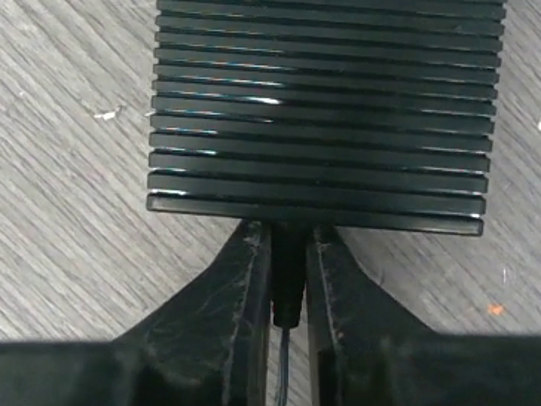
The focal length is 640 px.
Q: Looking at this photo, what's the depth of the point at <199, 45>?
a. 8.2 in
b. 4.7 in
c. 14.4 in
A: b. 4.7 in
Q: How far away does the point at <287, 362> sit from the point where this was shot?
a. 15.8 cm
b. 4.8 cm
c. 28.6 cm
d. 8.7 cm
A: a. 15.8 cm
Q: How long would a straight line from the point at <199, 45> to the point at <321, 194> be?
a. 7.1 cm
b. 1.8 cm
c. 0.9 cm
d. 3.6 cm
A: d. 3.6 cm
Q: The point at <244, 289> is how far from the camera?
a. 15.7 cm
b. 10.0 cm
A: b. 10.0 cm
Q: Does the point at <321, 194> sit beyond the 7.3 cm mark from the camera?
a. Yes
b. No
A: a. Yes
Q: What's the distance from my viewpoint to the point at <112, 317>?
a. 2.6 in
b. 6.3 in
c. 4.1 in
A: b. 6.3 in
